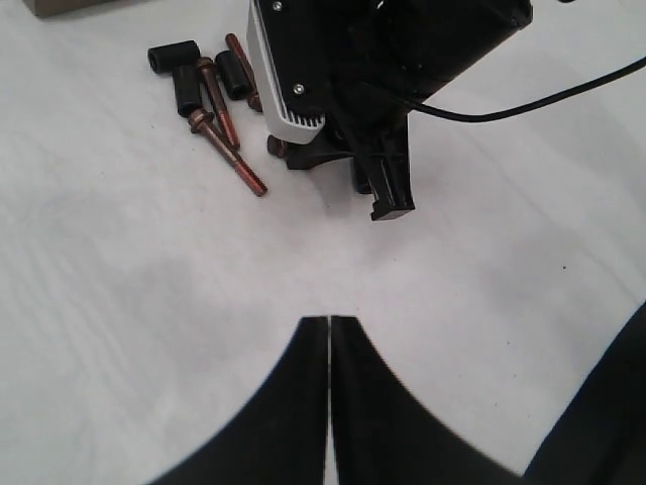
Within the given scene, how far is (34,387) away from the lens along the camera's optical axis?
26.0 centimetres

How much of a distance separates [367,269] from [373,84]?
0.509 feet

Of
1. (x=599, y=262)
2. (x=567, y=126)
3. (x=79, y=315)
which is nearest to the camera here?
(x=79, y=315)

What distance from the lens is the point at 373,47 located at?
23.6 centimetres

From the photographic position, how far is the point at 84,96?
33.6 cm

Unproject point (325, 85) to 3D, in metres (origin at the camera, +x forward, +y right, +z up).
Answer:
(0.236, 0.001, 0.064)

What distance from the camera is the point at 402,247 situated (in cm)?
37.8

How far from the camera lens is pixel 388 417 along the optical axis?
0.245ft

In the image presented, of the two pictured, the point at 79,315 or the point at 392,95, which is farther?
the point at 79,315

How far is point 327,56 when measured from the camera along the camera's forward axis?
234mm

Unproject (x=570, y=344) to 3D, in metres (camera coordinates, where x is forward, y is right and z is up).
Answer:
(0.396, 0.194, -0.097)

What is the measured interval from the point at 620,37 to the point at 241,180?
568 millimetres

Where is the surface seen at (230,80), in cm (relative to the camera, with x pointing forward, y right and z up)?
(36.8, -6.9, 10.3)

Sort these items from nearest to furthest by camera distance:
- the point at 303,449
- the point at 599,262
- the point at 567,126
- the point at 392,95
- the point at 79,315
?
1. the point at 303,449
2. the point at 392,95
3. the point at 79,315
4. the point at 599,262
5. the point at 567,126

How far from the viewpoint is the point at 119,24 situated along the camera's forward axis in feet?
1.215

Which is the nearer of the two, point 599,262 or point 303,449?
point 303,449

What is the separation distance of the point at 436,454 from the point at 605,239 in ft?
1.539

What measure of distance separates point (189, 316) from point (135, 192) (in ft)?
0.289

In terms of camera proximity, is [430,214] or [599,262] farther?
[599,262]

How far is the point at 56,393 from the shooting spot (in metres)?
0.263

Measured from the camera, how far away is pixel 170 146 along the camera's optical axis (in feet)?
1.128

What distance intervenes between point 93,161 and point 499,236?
0.314 meters

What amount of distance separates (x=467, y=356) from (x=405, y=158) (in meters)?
0.166
